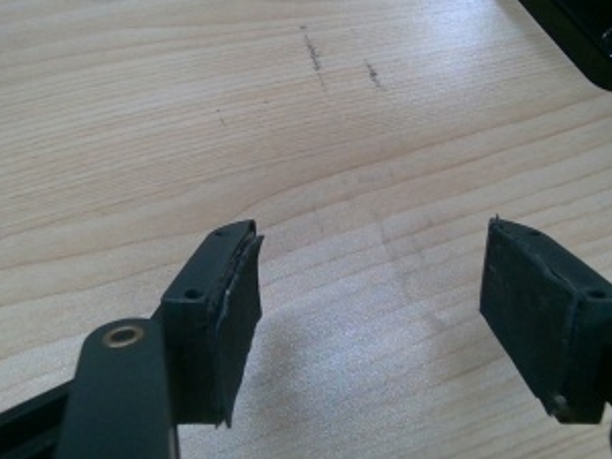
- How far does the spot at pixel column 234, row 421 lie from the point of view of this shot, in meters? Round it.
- Approximately 0.12 meters.
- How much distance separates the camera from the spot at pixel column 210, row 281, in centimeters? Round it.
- The depth is 7 centimeters.
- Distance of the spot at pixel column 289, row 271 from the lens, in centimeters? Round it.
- The depth is 14 centimeters.
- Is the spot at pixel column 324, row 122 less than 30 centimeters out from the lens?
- yes
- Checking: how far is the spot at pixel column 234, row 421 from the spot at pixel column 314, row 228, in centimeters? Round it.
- It's about 6 centimeters.
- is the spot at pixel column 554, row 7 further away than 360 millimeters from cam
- no
